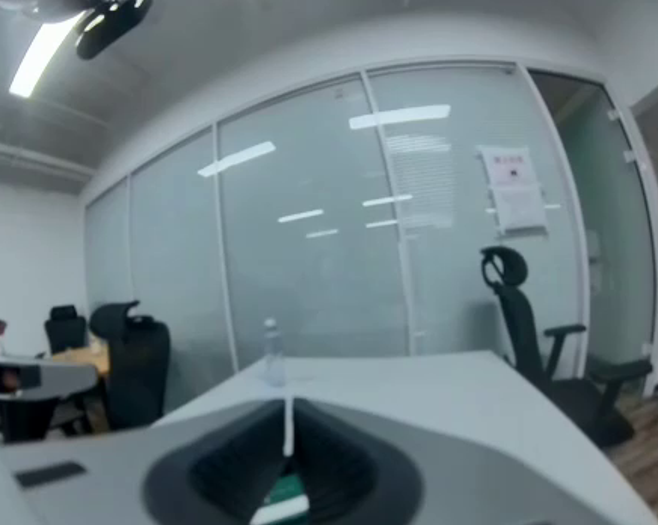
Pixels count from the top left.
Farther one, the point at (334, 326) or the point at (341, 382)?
point at (334, 326)
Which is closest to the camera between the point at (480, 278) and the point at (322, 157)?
point at (480, 278)
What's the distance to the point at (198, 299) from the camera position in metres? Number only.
1.43
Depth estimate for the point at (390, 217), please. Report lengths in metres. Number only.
1.21
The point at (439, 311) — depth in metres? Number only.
1.13
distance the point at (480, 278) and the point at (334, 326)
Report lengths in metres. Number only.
0.81
